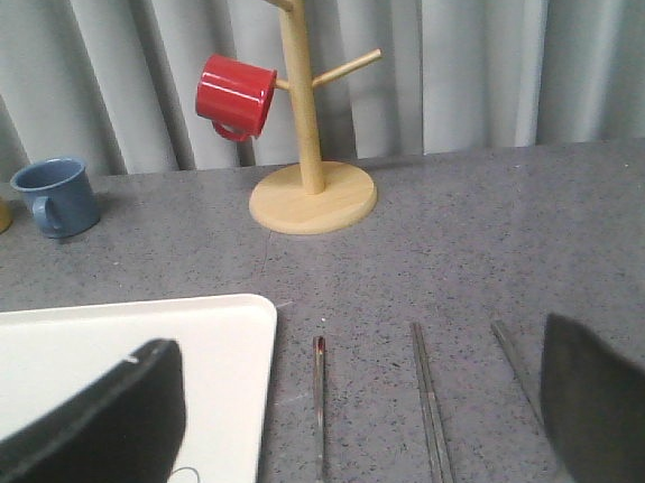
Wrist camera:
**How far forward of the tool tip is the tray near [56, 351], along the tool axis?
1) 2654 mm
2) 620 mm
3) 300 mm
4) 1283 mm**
3

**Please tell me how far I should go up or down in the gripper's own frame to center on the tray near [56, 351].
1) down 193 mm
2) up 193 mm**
1

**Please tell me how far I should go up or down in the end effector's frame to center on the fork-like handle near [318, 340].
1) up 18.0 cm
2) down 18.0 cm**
2

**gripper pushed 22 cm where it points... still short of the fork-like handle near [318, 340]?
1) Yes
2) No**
1

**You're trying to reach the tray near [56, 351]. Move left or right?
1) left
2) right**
1

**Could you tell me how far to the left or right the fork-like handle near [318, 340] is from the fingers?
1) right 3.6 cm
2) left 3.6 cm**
2

